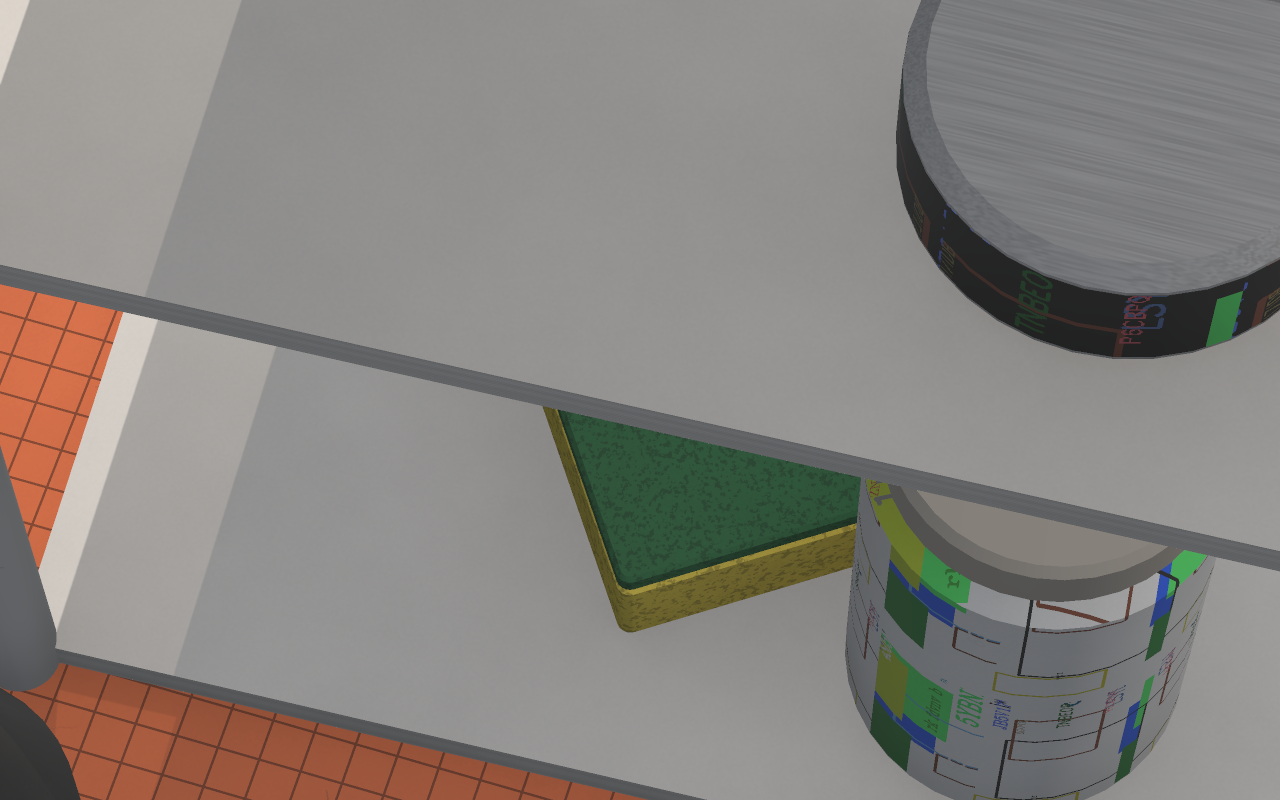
Work out how far the spot at pixel (788, 571) is from the camera's viewpoint. Report lengths in centimeters.
around 105 cm
Which lies at a shorter distance from the camera: the spot at pixel (715, 677) or the spot at pixel (416, 375)?
the spot at pixel (416, 375)
Estimate the distance from the camera to the spot at pixel (578, 590). Report lengths in centimeters.
around 106 cm
Camera distance of the spot at pixel (584, 722), in centimeters?
around 104 cm
does the camera sit more than 60 cm from the spot at pixel (116, 545)
yes
distance camera the spot at pixel (806, 494)
Report lengths in centimeters.
around 103 cm
